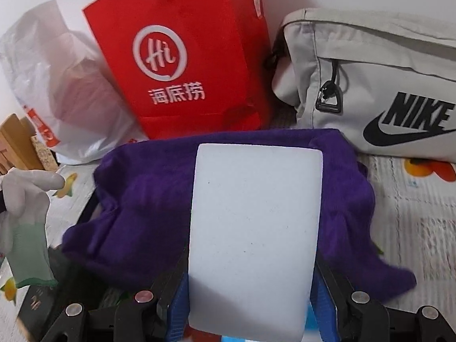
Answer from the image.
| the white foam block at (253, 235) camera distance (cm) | 8.9 |
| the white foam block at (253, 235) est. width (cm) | 4.9 |
